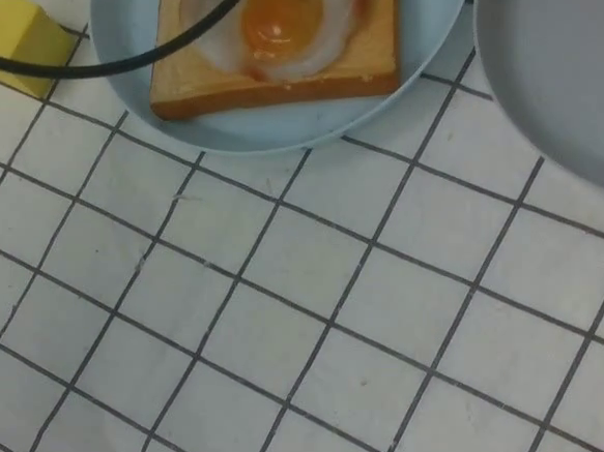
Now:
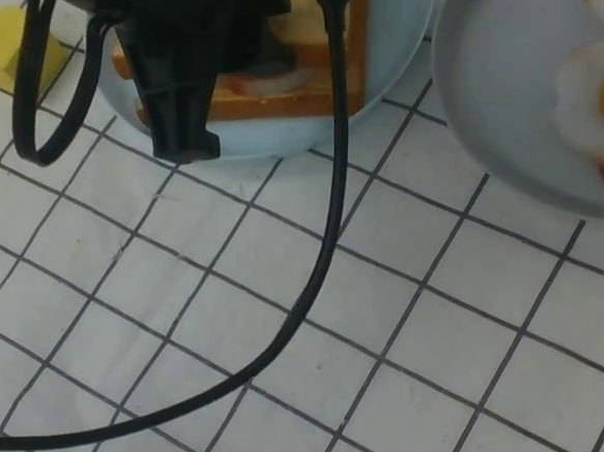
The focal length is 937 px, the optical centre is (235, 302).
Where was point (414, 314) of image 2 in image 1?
[467, 320]
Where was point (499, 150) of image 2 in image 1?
[556, 128]
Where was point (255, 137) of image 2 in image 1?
[281, 126]
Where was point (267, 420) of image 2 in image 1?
[310, 443]
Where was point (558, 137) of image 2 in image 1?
out of view
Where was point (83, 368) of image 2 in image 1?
[110, 391]
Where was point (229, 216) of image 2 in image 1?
[257, 216]
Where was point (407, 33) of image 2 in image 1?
out of view
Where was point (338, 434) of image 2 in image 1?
out of view
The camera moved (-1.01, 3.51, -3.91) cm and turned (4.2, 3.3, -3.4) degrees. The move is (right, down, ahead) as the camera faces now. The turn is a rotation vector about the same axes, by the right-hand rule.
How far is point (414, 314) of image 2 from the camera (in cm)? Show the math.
Match in image 1: (467, 320)
Lens distortion: small
Without the rotation = (467, 320) rotated by (-4.2, -3.3, 3.4) degrees = (408, 400)
Disparity in y = 400 − 314 = 86 px
Pixels from centre = 400 − 302 = 98 px
Depth = (focal length × move down − pixels from centre × move ahead) ÷ disparity = (937 × 3.51 − 98 × (-3.91)) ÷ 86 = (3288.87 − (-383.18)) ÷ 86 = 3672.05 ÷ 86 = 42.7 cm
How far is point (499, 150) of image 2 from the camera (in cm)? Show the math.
Match in image 1: (556, 128)
Lens distortion: small
Without the rotation = (556, 128) rotated by (-4.2, -3.3, 3.4) degrees = (501, 218)
Disparity in y = 218 − 150 = 68 px
Pixels from centre = 218 − 302 = -84 px
Depth = (focal length × move down − pixels from centre × move ahead) ÷ disparity = (937 × 3.51 − (-84) × (-3.91)) ÷ 68 = (3288.87 − 328.44) ÷ 68 = 2960.43 ÷ 68 = 43.5 cm
